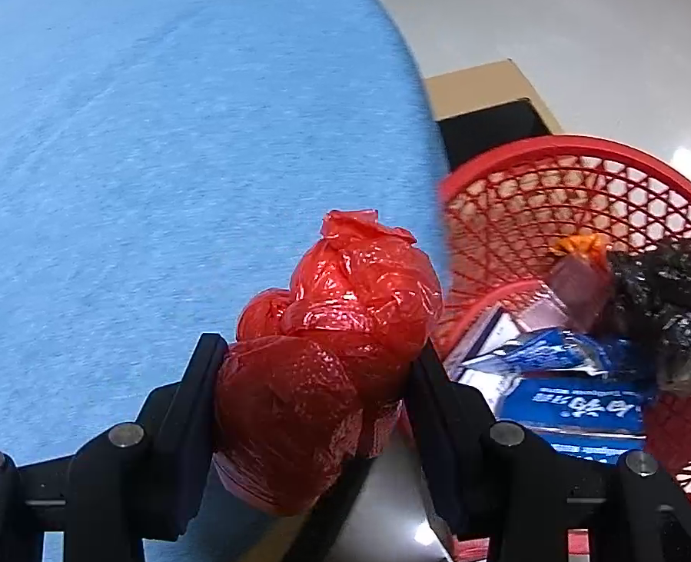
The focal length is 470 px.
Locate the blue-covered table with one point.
(80, 158)

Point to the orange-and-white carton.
Orange-and-white carton not visible

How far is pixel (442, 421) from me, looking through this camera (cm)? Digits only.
9

